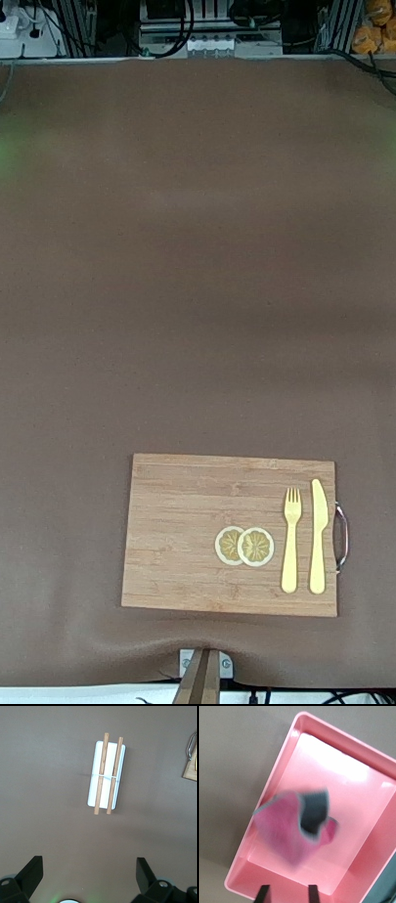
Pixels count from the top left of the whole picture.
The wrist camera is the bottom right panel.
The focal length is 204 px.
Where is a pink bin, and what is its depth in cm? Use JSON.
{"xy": [386, 830], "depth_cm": 37.8}
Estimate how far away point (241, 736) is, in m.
0.379
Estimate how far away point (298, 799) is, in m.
0.319
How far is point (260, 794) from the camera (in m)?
0.408
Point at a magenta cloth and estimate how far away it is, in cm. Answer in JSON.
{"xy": [291, 825], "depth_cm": 30.8}
